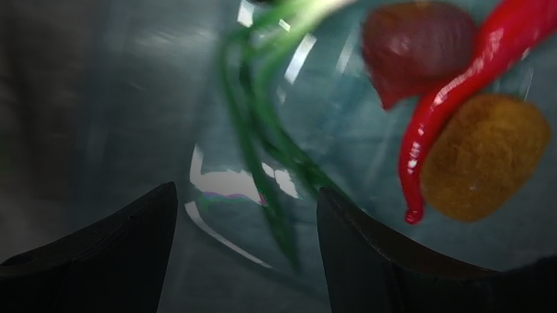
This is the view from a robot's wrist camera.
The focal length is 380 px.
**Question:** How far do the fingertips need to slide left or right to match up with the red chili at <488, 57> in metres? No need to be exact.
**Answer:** right by 0.12

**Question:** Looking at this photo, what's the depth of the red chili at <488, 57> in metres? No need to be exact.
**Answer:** 0.18

